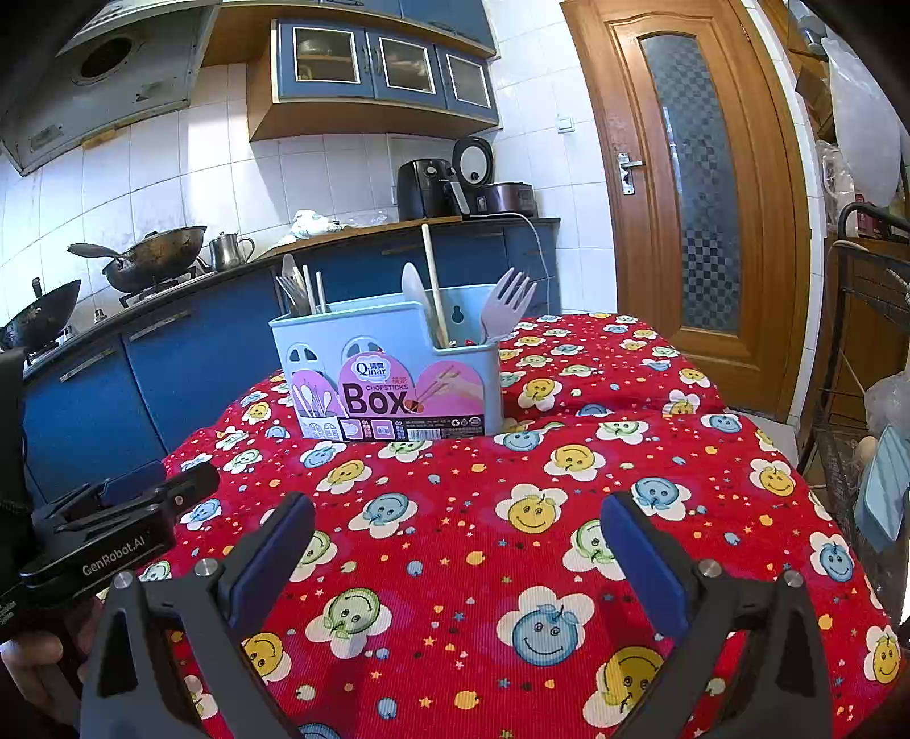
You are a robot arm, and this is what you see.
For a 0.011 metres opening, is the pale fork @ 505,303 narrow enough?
No
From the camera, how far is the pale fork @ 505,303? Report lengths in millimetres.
219 millimetres
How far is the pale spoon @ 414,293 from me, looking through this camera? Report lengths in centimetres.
26.5 centimetres
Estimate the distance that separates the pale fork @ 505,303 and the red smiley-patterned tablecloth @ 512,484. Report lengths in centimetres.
11.4 centimetres
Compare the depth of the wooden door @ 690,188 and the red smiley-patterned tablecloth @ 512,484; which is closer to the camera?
The red smiley-patterned tablecloth
